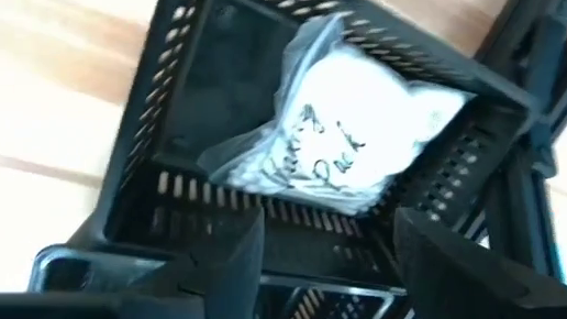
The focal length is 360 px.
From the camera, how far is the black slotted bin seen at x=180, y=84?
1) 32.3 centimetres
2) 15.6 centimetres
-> 2
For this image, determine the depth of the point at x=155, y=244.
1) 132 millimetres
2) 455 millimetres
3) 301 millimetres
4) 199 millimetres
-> 1
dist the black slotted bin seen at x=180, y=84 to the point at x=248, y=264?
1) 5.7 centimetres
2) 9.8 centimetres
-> 2
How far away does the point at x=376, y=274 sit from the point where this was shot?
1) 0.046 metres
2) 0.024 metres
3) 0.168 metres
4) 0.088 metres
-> 3
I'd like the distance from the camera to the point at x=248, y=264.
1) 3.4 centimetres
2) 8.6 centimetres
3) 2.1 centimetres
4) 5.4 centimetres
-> 2
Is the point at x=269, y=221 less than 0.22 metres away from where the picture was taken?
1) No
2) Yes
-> 2
